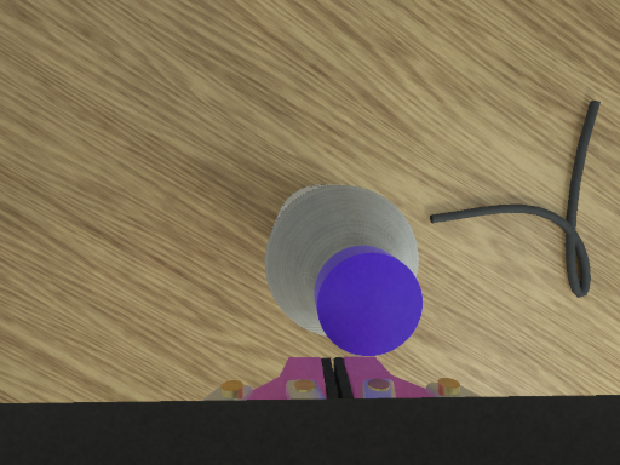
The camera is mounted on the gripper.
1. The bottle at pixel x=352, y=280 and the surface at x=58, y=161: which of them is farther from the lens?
The surface at x=58, y=161.
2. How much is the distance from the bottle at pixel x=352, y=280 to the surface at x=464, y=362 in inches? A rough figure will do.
Approximately 10 inches.
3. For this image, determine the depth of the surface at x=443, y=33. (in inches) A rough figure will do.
Approximately 11 inches.
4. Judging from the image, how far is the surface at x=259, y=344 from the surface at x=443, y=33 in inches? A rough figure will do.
Approximately 11 inches.
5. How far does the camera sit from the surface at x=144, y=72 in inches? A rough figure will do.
Approximately 11 inches.
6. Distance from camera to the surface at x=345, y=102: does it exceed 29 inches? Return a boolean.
False
